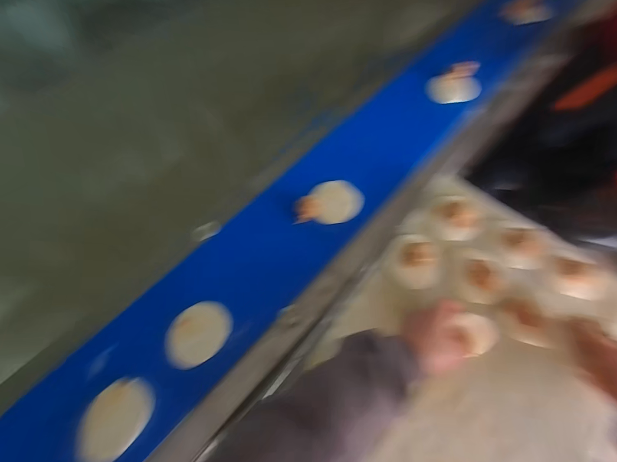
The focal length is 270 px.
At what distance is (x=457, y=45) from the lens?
81.2 cm

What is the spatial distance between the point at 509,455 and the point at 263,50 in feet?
3.956

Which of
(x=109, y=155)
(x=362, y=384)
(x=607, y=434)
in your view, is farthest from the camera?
(x=109, y=155)

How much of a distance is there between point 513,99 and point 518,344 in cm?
89.2

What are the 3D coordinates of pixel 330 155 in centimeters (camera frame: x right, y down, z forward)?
(5.6, -19.1, 69.1)

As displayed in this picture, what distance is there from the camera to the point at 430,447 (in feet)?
1.288

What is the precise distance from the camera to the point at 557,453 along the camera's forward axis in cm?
37.9

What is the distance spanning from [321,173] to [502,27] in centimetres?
67.9

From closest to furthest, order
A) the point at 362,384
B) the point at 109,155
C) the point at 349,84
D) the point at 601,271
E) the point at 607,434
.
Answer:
the point at 362,384, the point at 607,434, the point at 601,271, the point at 349,84, the point at 109,155

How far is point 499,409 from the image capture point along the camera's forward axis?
0.404 metres

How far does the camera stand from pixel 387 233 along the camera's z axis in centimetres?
49.7

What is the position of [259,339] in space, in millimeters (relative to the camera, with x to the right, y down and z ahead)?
(-84, 186, 463)

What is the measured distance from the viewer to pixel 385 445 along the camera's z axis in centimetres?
39.1

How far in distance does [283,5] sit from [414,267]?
3.247 ft

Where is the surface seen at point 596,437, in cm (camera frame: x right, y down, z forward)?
(40.1, 28.8, 37.9)

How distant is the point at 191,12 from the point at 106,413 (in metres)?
1.114

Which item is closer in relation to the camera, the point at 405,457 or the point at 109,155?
the point at 405,457

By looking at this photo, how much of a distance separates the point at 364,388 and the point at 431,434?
222mm

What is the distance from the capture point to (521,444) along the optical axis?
386mm

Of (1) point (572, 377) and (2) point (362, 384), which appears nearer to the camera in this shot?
(2) point (362, 384)

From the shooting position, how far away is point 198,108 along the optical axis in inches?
41.69

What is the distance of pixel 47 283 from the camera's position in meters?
1.143

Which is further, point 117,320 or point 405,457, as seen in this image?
point 117,320
